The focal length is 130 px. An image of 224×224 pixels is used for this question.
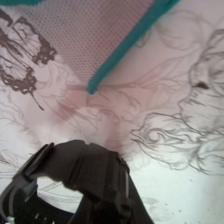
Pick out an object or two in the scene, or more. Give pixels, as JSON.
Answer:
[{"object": "black watch", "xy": [86, 175]}]

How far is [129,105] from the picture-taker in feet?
0.288

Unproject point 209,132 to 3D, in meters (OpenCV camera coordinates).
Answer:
(0.069, 0.013, 0.088)

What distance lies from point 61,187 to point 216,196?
140mm

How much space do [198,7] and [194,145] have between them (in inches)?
3.20

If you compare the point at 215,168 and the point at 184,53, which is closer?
the point at 184,53

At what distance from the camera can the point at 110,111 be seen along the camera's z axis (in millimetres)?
91

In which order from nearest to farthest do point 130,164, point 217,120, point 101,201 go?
point 101,201 < point 217,120 < point 130,164

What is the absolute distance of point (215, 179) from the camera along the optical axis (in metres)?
0.102

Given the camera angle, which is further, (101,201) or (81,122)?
(81,122)

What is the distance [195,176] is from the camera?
0.339ft

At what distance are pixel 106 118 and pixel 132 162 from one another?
43 mm

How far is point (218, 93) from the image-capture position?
0.257ft

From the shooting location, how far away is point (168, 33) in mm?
70

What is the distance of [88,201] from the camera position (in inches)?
2.59

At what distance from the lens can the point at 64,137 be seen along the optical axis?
0.104 m

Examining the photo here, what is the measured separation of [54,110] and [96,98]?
3.5 cm

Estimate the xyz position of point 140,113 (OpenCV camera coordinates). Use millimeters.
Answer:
(20, 1, 89)
